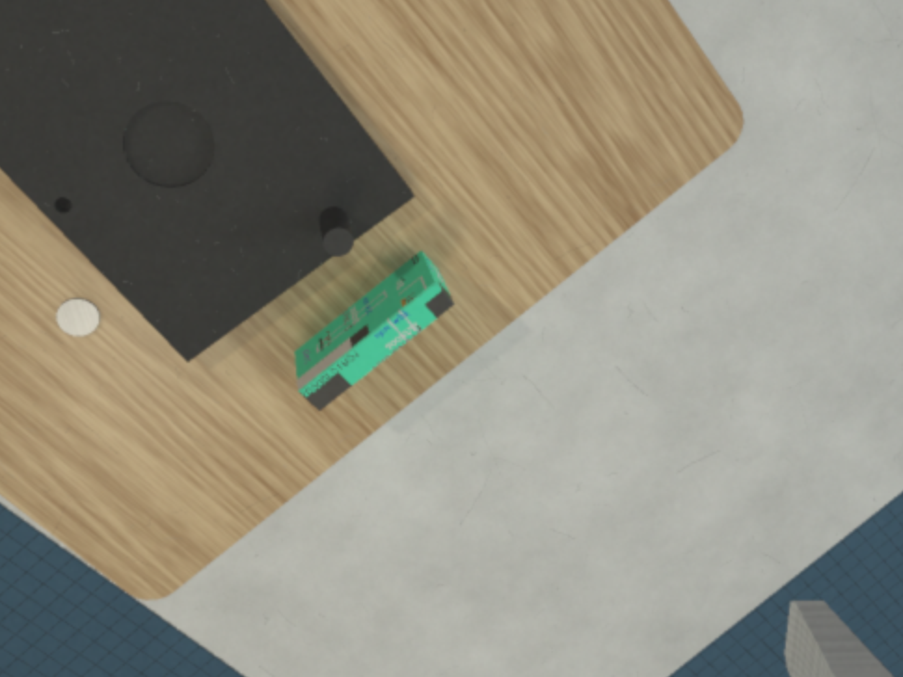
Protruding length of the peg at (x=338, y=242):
2.9 cm
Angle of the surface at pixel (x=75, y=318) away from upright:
90 deg
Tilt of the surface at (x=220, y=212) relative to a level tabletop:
0 deg
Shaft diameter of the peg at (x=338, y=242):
1.4 cm
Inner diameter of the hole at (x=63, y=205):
0.7 cm
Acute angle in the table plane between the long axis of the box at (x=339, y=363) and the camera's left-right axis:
38 deg
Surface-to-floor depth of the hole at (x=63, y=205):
0.5 cm
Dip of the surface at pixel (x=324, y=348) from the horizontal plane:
90 deg
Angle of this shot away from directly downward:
28 deg
